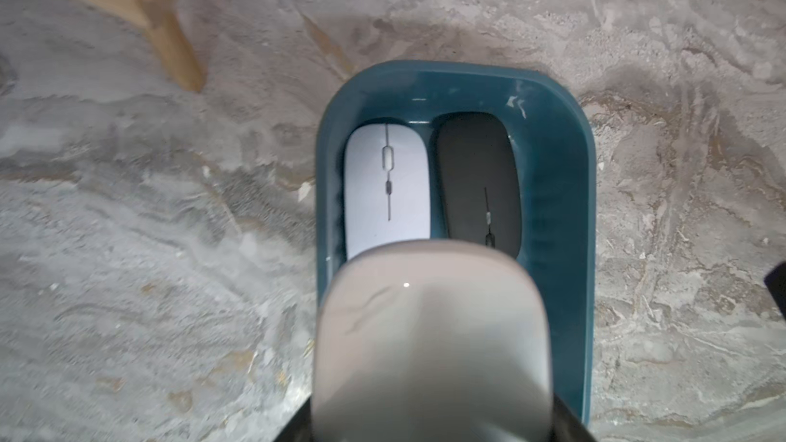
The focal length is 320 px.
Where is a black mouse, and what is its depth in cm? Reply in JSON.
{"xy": [476, 187], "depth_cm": 22.1}
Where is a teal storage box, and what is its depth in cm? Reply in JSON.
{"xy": [578, 221], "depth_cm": 20.8}
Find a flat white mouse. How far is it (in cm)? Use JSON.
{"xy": [387, 191], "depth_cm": 20.8}
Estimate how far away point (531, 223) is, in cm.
25.1
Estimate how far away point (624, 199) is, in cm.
28.2
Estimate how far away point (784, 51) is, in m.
0.309
